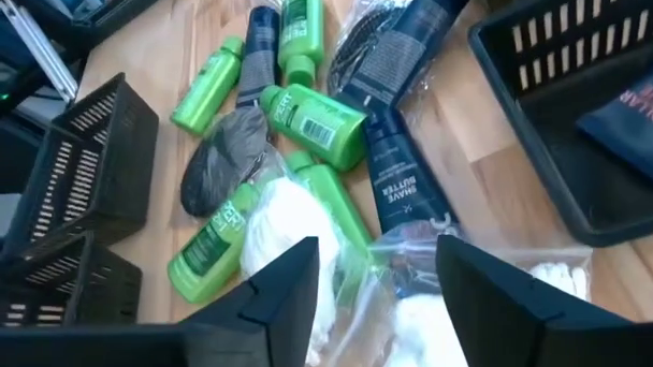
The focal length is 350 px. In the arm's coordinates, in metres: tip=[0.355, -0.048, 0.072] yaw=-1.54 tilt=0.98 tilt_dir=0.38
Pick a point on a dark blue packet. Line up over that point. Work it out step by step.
Dark blue packet: at (644, 102)
Spot straight below the gripper: (434, 290)
Gap right in the image ≈ 0.103 m
Gap up in the image ≈ 0.073 m
Image right, in the arm's axes = (cos(yaw), sin(yaw)) = (cos(-1.54), sin(-1.54)) = (0.031, -1.000)
Image up, in the arm's axes = (-sin(yaw), cos(yaw)) = (1.000, 0.031)
Move = gap right × image right + gap up × image up = 0.103 × (0.031, -1.000) + 0.073 × (1.000, 0.031) = (0.076, -0.101) m
Target = tip + move = (0.355, -0.048) + (0.076, -0.101) = (0.431, -0.149) m
Length of the move = √(0.076² + (-0.101)²) = 0.126 m
Lined up before moving (within 0.02 m)? 0.126 ≥ 0.02, so no
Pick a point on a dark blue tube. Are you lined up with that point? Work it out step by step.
Dark blue tube: at (396, 171)
Spot straight below the gripper: (434, 290)
Gap right in the image ≈ -0.011 m
Gap up in the image ≈ 0.063 m
Image right, in the arm's axes = (cos(yaw), sin(yaw)) = (cos(-1.54), sin(-1.54)) = (0.031, -1.000)
Image up, in the arm's axes = (-sin(yaw), cos(yaw)) = (1.000, 0.031)
Move = gap right × image right + gap up × image up = -0.011 × (0.031, -1.000) + 0.063 × (1.000, 0.031) = (0.063, 0.013) m
Target = tip + move = (0.355, -0.048) + (0.063, 0.013) = (0.418, -0.035) m
Length of the move = √(0.063² + 0.013²) = 0.064 m
Lined up (within 0.02 m)? 0.064 ≥ 0.02, so no
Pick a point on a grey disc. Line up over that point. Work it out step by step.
Grey disc: at (225, 156)
Spot straight below the gripper: (434, 290)
Gap right in the image ≈ -0.151 m
Gap up in the image ≈ 0.121 m
Image right, in the arm's axes = (cos(yaw), sin(yaw)) = (cos(-1.54), sin(-1.54)) = (0.031, -1.000)
Image up, in the arm's axes = (-sin(yaw), cos(yaw)) = (1.000, 0.031)
Move = gap right × image right + gap up × image up = -0.151 × (0.031, -1.000) + 0.121 × (1.000, 0.031) = (0.116, 0.155) m
Target = tip + move = (0.355, -0.048) + (0.116, 0.155) = (0.471, 0.107) m
Length of the move = √(0.116² + 0.155²) = 0.194 m
Lined up before moving (within 0.02 m)? 0.194 ≥ 0.02, so no
